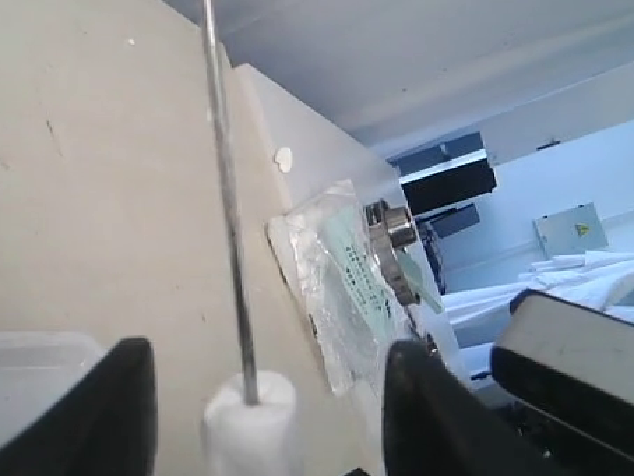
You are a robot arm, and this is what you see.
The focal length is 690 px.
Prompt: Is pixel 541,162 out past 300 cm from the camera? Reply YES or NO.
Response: YES

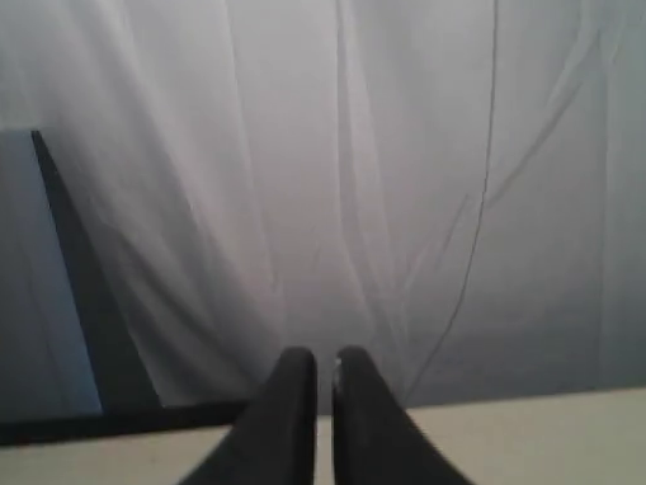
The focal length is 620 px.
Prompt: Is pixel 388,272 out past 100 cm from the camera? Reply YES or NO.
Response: NO

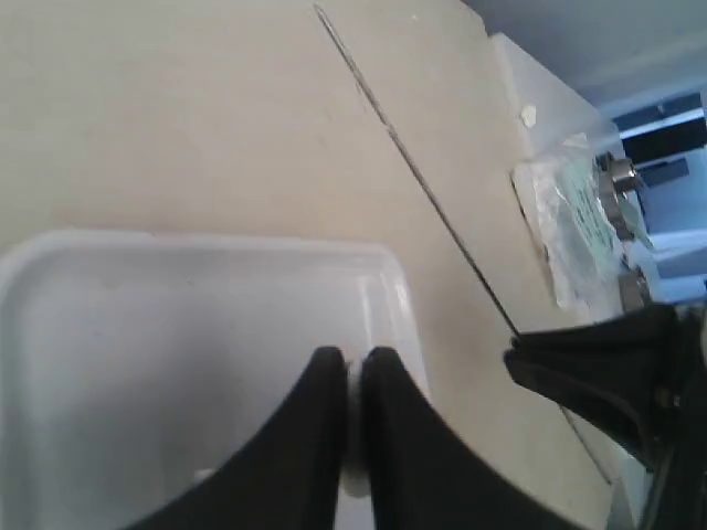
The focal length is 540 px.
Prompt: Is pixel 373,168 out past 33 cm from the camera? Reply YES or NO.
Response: YES

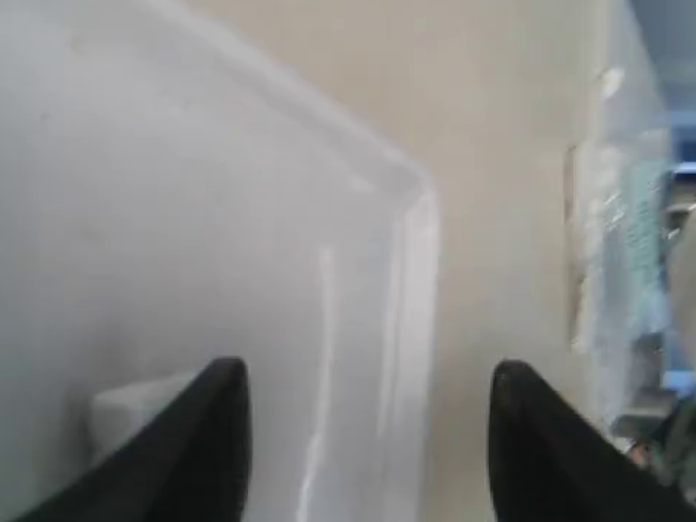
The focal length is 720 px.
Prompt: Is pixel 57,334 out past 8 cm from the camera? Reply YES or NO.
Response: YES

